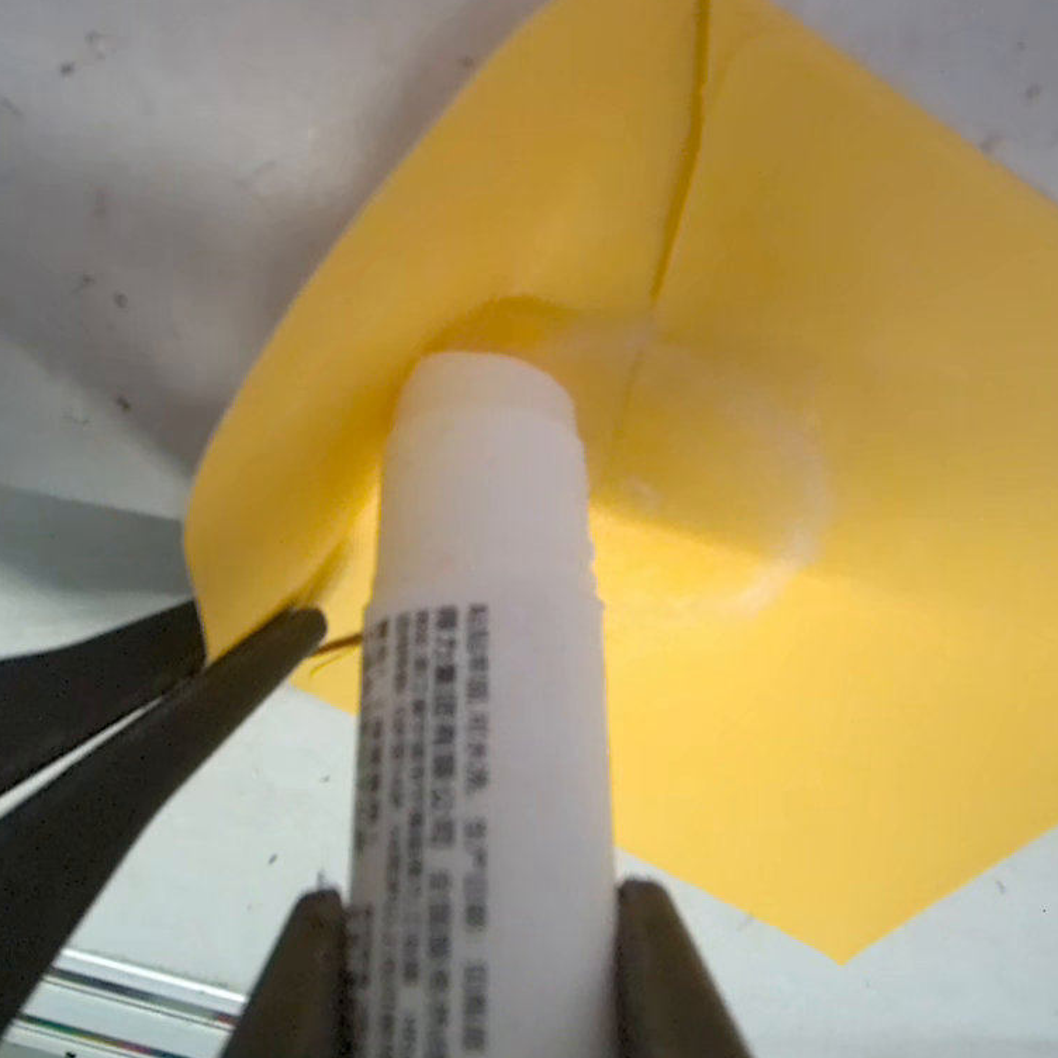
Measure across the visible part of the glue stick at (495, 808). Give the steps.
Actual span ~ 2.3 cm
Edges: (353, 808), (609, 808)
Span in pixels = 609 - 353 = 256 px
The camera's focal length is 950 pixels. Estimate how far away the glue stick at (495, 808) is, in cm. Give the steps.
Distance = focal length * actual span / span in pixels = 950 * 2.3 / 256 = 8.5 cm
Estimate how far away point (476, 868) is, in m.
0.079
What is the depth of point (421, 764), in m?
0.084
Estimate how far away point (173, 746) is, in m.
0.105
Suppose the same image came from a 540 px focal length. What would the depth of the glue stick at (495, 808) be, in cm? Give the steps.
Distance = focal length * actual span / span in pixels = 540 * 2.3 / 256 = 4.9 cm
